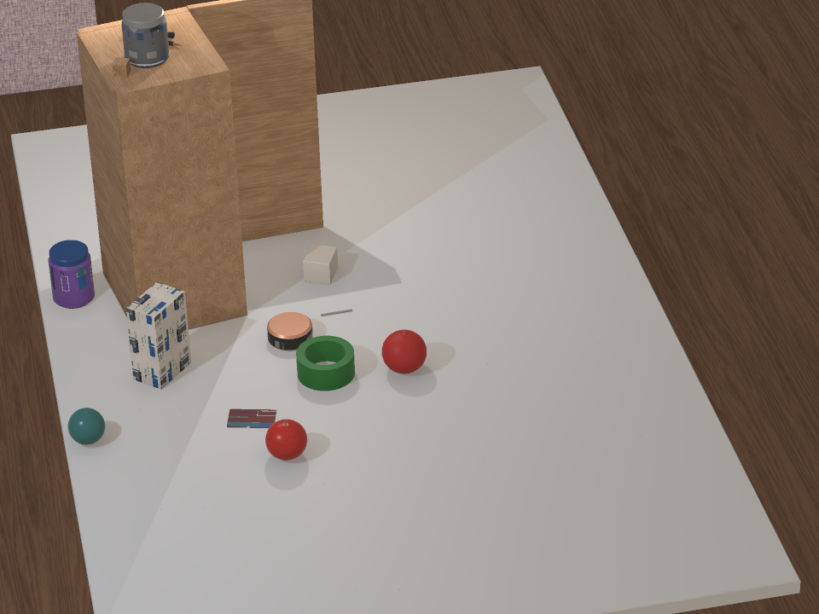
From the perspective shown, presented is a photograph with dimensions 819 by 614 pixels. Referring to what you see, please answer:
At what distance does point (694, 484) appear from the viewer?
4.667 meters

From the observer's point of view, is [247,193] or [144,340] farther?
[247,193]

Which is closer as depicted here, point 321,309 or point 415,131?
point 321,309

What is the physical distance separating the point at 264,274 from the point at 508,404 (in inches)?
24.97

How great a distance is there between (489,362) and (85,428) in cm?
76.5

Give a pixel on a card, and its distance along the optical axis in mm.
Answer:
(251, 418), 4849 mm

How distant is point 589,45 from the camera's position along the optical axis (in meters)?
7.216

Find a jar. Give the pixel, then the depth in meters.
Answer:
(71, 274), 5.091 meters

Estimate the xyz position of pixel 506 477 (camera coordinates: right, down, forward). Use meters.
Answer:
(0.170, 0.299, 4.696)

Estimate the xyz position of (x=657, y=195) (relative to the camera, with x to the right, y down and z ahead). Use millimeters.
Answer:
(612, -275, 6606)

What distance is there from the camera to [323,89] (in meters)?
7.059

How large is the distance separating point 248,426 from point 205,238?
15.19 inches

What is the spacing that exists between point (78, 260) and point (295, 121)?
503 mm

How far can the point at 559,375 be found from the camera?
493.4 centimetres

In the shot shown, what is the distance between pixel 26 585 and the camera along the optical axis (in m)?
5.474

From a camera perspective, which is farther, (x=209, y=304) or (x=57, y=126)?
(x=57, y=126)

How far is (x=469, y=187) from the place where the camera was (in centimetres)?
546.2

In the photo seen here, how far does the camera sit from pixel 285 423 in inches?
185.78

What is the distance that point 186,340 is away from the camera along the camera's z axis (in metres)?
4.953
